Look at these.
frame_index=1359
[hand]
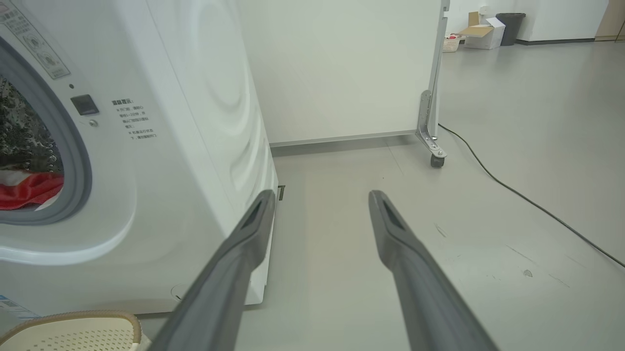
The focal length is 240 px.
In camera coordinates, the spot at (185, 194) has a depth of 33 cm.
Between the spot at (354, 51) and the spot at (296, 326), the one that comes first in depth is the spot at (296, 326).
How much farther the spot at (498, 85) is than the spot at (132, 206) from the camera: 122 cm.
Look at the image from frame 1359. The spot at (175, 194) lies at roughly 33 cm from the camera.
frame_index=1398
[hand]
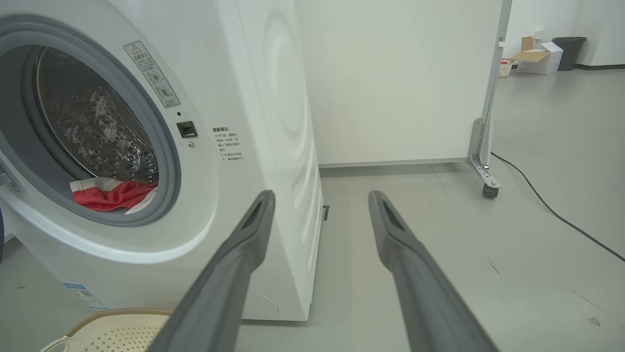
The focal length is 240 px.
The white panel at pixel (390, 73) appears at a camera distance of 83 cm.
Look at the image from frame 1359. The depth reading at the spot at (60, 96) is 26 cm.
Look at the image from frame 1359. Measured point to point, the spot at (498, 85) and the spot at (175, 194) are 205 cm apart.
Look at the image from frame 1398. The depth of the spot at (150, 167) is 71 cm.
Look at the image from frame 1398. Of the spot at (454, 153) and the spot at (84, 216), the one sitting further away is the spot at (454, 153).
